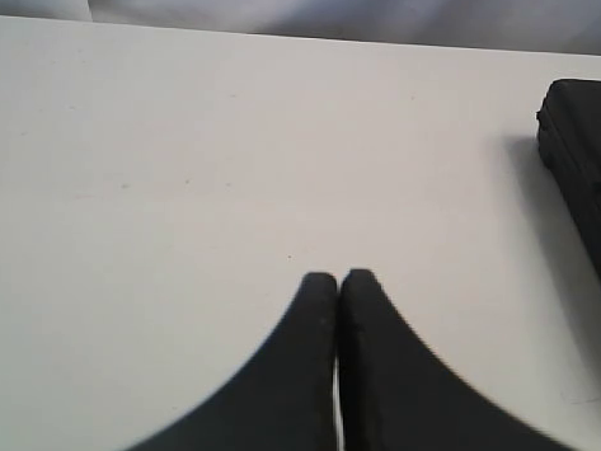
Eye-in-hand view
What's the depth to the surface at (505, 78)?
about 23.7 inches

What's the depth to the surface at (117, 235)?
about 16.2 inches

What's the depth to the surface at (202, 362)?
about 13.2 inches

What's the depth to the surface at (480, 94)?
about 22.5 inches

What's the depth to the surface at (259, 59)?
about 24.6 inches

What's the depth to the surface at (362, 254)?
about 15.7 inches

